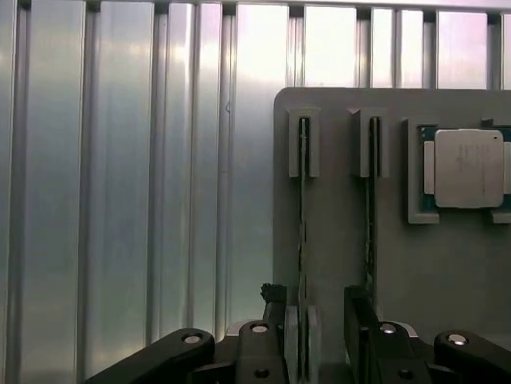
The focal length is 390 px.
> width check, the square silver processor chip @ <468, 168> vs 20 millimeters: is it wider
Yes
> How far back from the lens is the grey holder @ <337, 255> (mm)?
Roughly 218 millimeters
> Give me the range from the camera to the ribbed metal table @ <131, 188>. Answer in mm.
Roughly 223 millimeters
